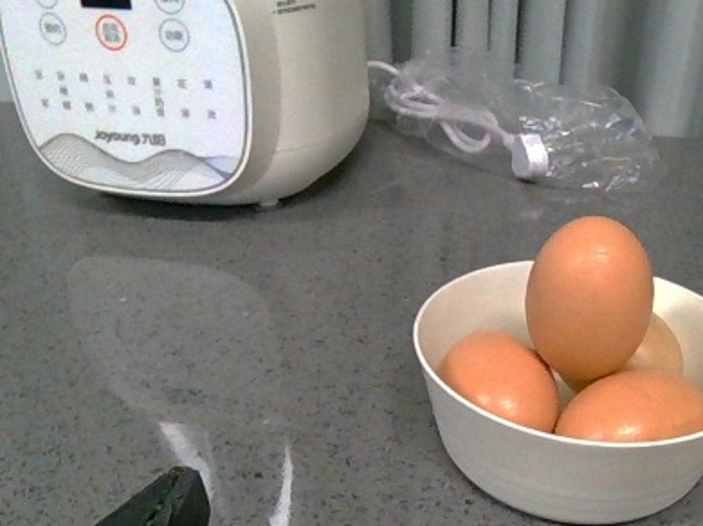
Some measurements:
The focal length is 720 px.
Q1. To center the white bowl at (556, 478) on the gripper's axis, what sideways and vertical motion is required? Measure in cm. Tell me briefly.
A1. It's 3 centimeters to the right and 8 centimeters down.

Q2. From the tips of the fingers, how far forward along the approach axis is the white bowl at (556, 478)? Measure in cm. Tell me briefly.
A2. 9 centimeters ahead.

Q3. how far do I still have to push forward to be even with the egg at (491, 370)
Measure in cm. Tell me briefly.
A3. About 13 centimeters, forward only.

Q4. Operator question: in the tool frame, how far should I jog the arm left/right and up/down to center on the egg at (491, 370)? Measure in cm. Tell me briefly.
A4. You'd move 1 centimeter to the right and 6 centimeters down.

